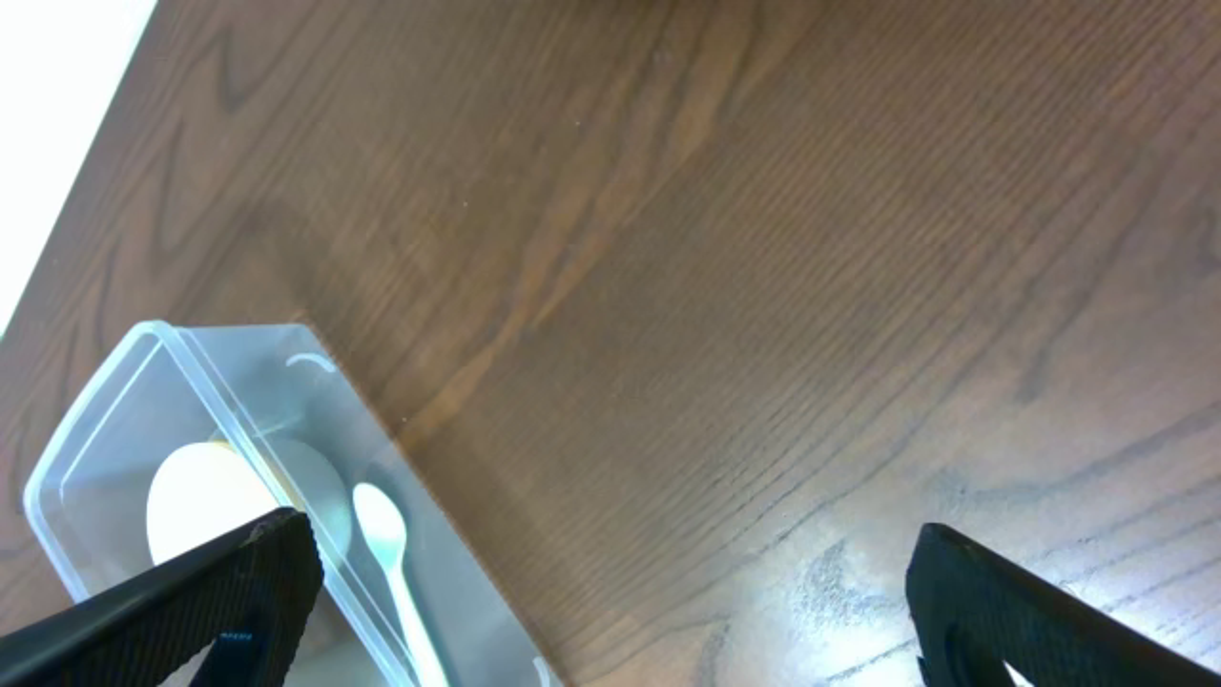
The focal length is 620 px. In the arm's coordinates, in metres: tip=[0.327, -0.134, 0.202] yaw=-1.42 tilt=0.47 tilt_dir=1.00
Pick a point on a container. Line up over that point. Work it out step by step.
Container: at (287, 394)
Spot straight below the gripper: (770, 364)
Offset right in the picture ≈ -0.307 m
Offset up in the picture ≈ -0.039 m
Picture right, in the arm's axes = (cos(yaw), sin(yaw)) = (cos(-1.42), sin(-1.42)) = (0.150, -0.989)
Picture up, in the arm's axes = (-sin(yaw), cos(yaw)) = (0.989, 0.150)
Move = offset right × picture right + offset up × picture up = -0.307 × (0.150, -0.989) + (-0.039) × (0.989, 0.150) = (-0.085, 0.298) m
Goal = tip + move = (0.327, -0.134) + (-0.085, 0.298) = (0.242, 0.164) m
Distance to move = √((-0.085)² + 0.298²) = 0.310 m
Lined up to begin with (within 0.02 m)? 0.310 ≥ 0.02, so no
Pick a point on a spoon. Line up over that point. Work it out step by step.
Spoon: at (384, 527)
Spot straight below the gripper: (770, 364)
Offset right in the picture ≈ -0.231 m
Offset up in the picture ≈ -0.119 m
Picture right, in the arm's axes = (cos(yaw), sin(yaw)) = (cos(-1.42), sin(-1.42)) = (0.150, -0.989)
Picture up, in the arm's axes = (-sin(yaw), cos(yaw)) = (0.989, 0.150)
Move = offset right × picture right + offset up × picture up = -0.231 × (0.150, -0.989) + (-0.119) × (0.989, 0.150) = (-0.152, 0.211) m
Goal = tip + move = (0.327, -0.134) + (-0.152, 0.211) = (0.175, 0.077) m
Distance to move = √((-0.152)² + 0.211²) = 0.260 m
Lined up to begin with (within 0.02 m)? 0.260 ≥ 0.02, so no
